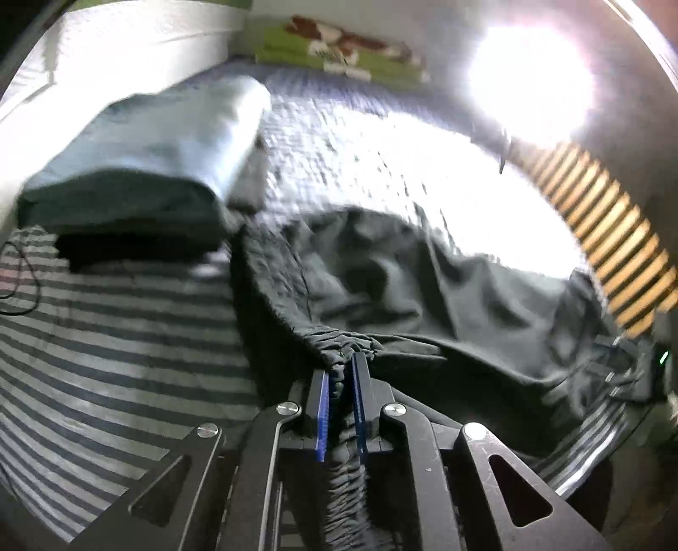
(1) camera to pixel (432, 400) distance pls
(A) 13.7 in
(B) 6.8 in
Solution: B
(2) I want to know how far pixel (243, 215) is from the camera.
(A) 10.1 in
(B) 5.4 in
Solution: A
(3) Is pixel (290, 152) in excess of 9 in from the lens?
(A) Yes
(B) No
Solution: A
(4) Guess how far pixel (273, 459) is from the lens.
(A) 2.9 in
(B) 2.1 in
(C) 1.5 in
(D) 1.0 in
Solution: B
(5) In three-dimensional space, how far apart are pixel (432, 400) and pixel (306, 387)?
(A) 4.9 in
(B) 1.9 in
(C) 7.9 in
(D) 3.1 in
Solution: A
(6) Please determine how far apart pixel (430, 375) and pixel (243, 215) are.
(A) 9.2 in
(B) 4.7 in
Solution: A
(7) Estimate, in the real 3D scene, the distance from pixel (290, 152) to pixel (498, 174).
(A) 7.9 in
(B) 37.7 in
(C) 13.3 in
(D) 22.3 in
Solution: D
(8) Does pixel (498, 174) sit beyond the 10 in mark from the camera?
(A) No
(B) Yes
Solution: B
